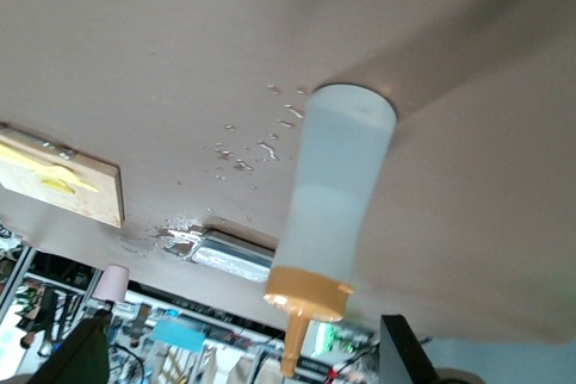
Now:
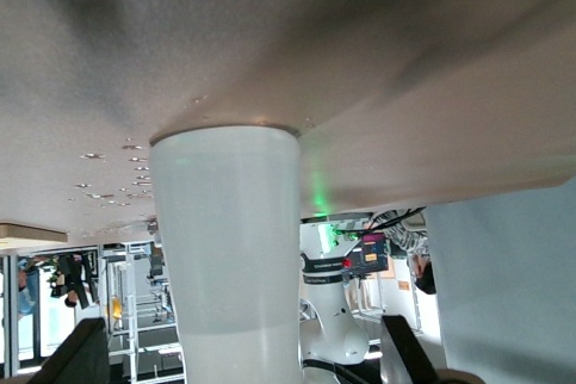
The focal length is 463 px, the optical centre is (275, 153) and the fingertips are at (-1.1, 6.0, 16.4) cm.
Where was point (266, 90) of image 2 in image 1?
[406, 61]
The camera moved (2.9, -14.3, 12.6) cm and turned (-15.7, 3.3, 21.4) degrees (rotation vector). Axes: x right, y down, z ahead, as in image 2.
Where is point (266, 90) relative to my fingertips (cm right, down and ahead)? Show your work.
Same point in image 1: (406, 61)
Lens distortion: small
Without the rotation = (406, 61) rotated by (15.7, -3.3, -21.4) degrees = (320, -120)
Disparity in y = -120 - 90 = -210 px
Pixels from centre = -120 - 153 = -273 px
Depth = (focal length × move down - pixels from centre × move ahead) / disparity = (463 × (-14.3) - (-273) × 12.6) / (-210) = (-6620.9 - (-3439.8)) / (-210) = -3181.1 / (-210) = 15.1 cm
Right of the camera = (x - centre x) × depth / focal length = (266 - 275) × 15.1 / 463 = -0.3 cm
Down from the camera = (y - centre y) × depth / focal length = (90 - 153) × 15.1 / 463 = -2.1 cm
From the fingertips = (right, down, depth) - fingertips = (-0.3, -2.1, 15.1) - (-1.1, 6.0, 16.4) = (0.8, -8.1, -1.3) cm
Would closing now pinch that exact spot? no
